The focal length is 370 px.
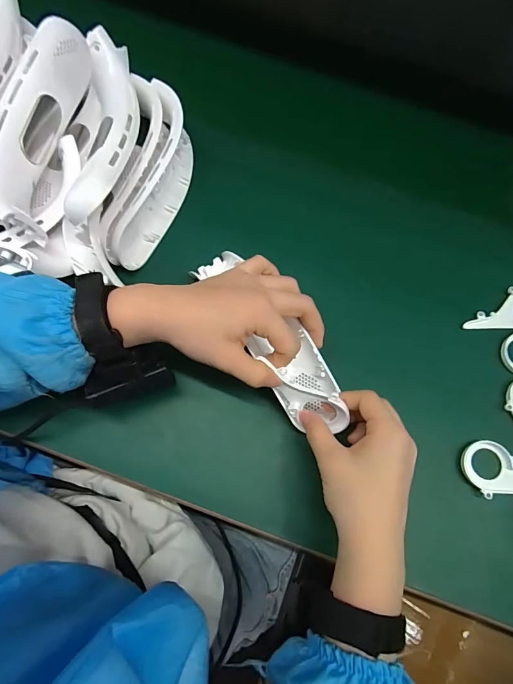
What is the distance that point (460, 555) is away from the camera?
31.1cm

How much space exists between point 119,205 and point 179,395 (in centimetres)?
18.5

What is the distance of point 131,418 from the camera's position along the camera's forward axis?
32.9 centimetres

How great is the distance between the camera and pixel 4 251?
0.990 feet

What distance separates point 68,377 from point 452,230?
1.360 ft

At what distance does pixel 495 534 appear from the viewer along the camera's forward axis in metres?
0.32

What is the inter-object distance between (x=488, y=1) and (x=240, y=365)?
73.5 cm

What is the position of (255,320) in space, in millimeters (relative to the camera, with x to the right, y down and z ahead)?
(-1, -15, 274)

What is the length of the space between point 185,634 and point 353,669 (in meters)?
0.11

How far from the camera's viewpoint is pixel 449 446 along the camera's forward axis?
347 mm

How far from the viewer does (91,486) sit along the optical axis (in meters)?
0.41

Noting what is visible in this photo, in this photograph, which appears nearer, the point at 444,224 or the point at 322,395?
the point at 322,395

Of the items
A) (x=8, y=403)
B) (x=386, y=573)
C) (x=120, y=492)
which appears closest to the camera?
(x=386, y=573)

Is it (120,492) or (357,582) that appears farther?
(120,492)

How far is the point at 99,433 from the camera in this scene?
0.32 metres

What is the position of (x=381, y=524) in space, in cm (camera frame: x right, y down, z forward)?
(8.5, 12.4, 24.0)

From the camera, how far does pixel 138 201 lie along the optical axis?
352 mm

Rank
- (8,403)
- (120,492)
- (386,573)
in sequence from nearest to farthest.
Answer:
(386,573)
(8,403)
(120,492)

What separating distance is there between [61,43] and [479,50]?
0.73 m

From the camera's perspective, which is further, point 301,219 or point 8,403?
point 301,219

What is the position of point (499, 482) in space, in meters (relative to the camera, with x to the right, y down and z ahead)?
(0.221, 0.129, 0.330)

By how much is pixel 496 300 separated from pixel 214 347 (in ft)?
1.00

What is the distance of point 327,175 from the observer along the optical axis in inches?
17.97
